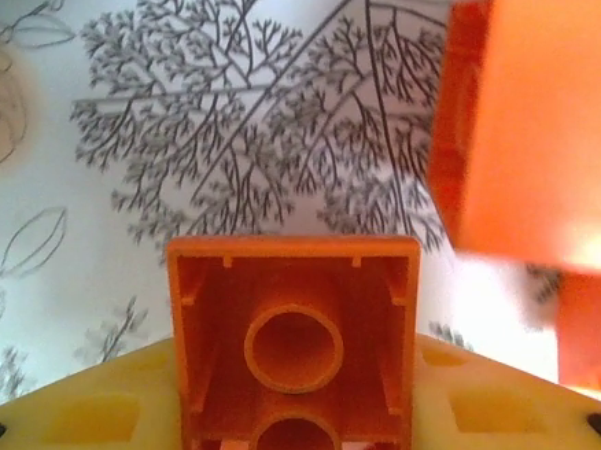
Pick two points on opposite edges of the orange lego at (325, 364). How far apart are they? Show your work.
Real span ≈ 3.1 cm
Endpoints: (177, 364), (412, 364)
Span in the image = 412 - 177 = 235 px
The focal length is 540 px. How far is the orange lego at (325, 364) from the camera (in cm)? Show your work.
Distance = focal length * real span / span in the image = 540 * 3.1 / 235 = 7.1 cm
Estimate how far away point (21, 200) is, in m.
0.107
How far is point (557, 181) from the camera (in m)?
0.062
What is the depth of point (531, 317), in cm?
9.8
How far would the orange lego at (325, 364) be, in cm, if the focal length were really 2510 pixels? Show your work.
Distance = focal length * real span / span in the image = 2510 * 3.1 / 235 = 33.1 cm
